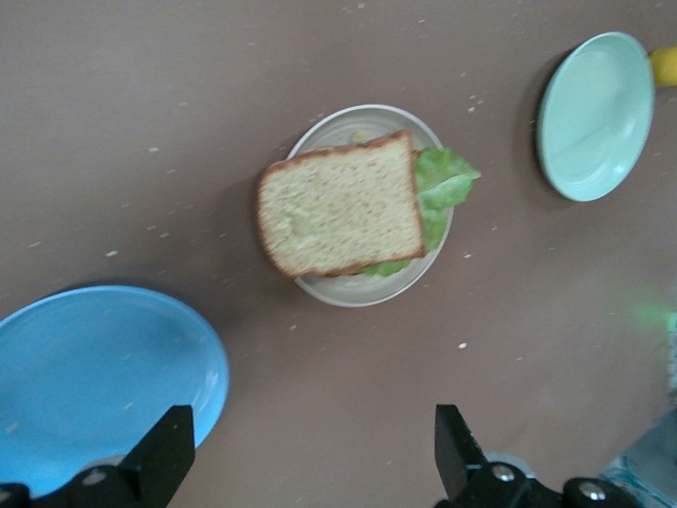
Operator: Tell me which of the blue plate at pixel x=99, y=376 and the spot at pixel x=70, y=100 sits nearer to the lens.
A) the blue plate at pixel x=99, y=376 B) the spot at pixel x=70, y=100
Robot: B)
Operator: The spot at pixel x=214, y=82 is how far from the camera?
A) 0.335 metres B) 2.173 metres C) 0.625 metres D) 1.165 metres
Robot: A)
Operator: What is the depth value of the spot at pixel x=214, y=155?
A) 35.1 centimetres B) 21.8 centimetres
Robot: A)
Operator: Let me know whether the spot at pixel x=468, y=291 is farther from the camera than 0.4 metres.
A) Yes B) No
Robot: A)
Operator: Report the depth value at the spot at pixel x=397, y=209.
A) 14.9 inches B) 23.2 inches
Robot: A)
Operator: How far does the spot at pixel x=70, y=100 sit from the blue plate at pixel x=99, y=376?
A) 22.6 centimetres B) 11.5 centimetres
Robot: A)
